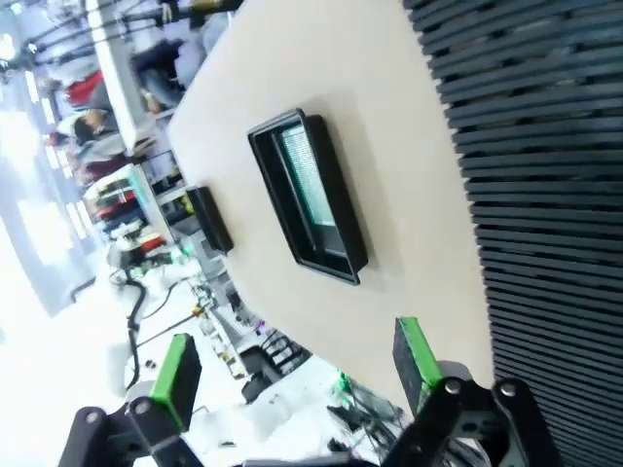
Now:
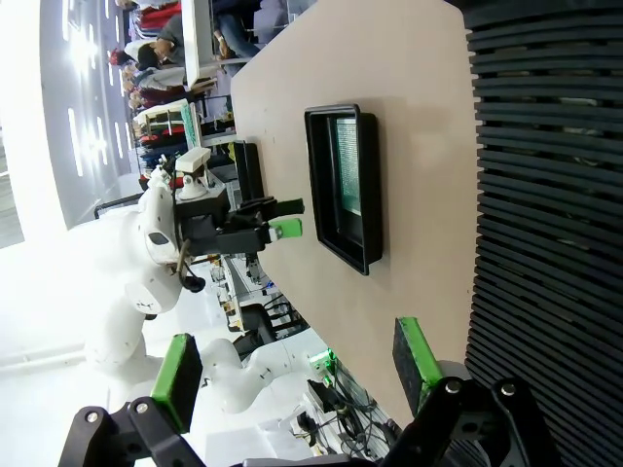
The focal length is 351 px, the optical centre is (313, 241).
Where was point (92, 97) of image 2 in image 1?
[40, 184]
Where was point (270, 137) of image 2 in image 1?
[220, 175]
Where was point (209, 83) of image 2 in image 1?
[149, 142]
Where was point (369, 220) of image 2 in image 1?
[345, 226]
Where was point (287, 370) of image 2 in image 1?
[302, 403]
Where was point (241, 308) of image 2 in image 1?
[240, 355]
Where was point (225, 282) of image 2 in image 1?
[216, 333]
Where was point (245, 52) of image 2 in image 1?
[175, 101]
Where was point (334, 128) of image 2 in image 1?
[282, 143]
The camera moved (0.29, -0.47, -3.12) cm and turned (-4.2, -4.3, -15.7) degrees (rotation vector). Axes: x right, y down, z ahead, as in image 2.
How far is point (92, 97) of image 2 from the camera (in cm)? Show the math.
Match in image 1: (40, 184)
Lens distortion: too large to triangulate
Depth by eye ≈ 547.8 cm
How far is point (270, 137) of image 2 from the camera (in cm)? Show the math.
Match in image 1: (220, 175)
Lens distortion: small
Corrected for the turn = (220, 175) rotated by (4.2, 4.3, 15.7) degrees = (271, 130)
Disparity in y = 130 − 137 = -7 px, too small to triangulate
Depth by eye ≈ 70.8 cm
